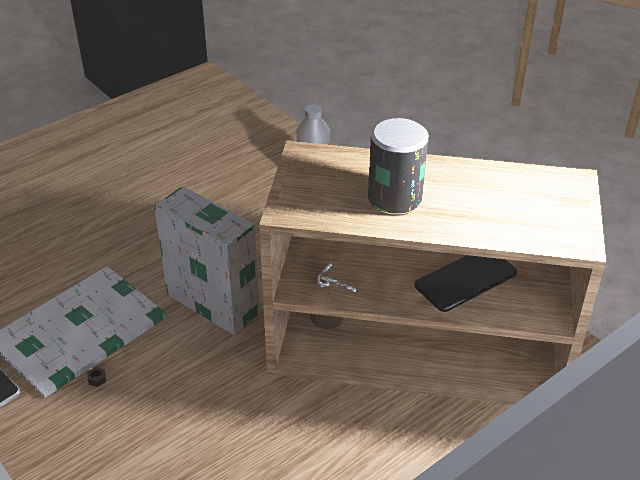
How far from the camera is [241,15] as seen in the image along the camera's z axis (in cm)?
356.2

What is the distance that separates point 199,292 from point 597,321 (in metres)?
1.260

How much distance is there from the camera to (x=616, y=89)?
125.10 inches

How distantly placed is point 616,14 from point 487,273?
2559 mm

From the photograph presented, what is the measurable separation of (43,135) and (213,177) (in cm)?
38.5

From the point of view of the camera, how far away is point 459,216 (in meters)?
1.245

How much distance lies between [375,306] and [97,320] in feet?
1.552

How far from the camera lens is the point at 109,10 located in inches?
114.32

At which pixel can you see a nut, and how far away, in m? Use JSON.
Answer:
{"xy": [96, 380], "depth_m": 1.402}

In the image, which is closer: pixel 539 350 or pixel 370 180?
pixel 370 180

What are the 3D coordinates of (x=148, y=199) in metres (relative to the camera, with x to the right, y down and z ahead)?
(-0.322, -0.076, 1.748)

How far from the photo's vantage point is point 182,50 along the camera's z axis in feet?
10.402

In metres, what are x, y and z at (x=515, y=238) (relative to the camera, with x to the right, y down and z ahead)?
(0.254, -0.002, 1.212)

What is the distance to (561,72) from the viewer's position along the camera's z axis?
3.259m

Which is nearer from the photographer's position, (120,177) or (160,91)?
(120,177)

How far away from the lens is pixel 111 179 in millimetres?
1793

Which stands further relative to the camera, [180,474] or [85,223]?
[85,223]

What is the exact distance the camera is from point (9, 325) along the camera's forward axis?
58.65 inches

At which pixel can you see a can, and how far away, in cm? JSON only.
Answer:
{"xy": [397, 165], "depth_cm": 118.9}
